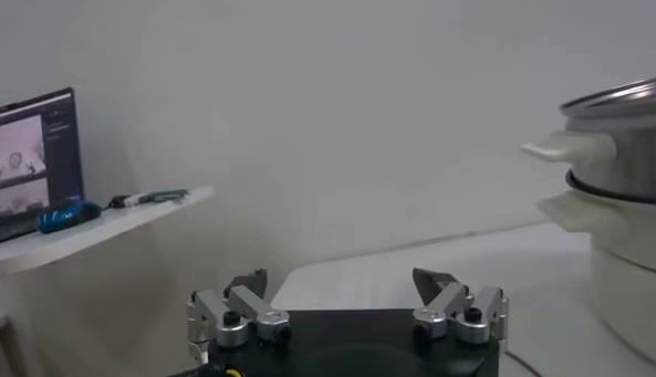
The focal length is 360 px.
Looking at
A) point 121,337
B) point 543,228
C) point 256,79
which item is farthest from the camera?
point 121,337

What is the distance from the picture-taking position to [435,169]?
0.675 meters

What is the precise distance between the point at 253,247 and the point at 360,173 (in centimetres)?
27.8

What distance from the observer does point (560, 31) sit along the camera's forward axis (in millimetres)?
593

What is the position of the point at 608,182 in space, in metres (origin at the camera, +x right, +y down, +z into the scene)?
(0.226, -0.004, 0.293)

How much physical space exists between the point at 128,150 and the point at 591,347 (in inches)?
33.39

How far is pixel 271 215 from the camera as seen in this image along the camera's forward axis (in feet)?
2.468

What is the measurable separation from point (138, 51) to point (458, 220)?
72.4 centimetres

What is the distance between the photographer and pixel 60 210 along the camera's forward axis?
48.5 cm

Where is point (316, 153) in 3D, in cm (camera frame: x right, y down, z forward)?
(-2.2, -6.9, 71.1)

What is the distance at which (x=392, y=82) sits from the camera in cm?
66.0

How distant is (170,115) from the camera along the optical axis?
0.752 metres

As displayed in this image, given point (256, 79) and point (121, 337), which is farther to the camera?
point (121, 337)

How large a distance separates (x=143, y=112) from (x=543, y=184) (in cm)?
79.8

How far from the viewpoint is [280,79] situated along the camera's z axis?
2.285 ft

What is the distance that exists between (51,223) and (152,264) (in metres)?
0.384

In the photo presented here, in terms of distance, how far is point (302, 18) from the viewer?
2.187ft

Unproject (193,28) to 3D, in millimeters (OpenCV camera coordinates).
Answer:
(-267, -316, 709)

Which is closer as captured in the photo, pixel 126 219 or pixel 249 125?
pixel 126 219

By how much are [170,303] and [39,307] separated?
389mm

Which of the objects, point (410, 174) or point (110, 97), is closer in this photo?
point (410, 174)

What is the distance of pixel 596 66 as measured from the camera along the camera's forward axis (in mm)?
595

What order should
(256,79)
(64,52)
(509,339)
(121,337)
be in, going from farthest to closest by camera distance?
(121,337)
(64,52)
(256,79)
(509,339)
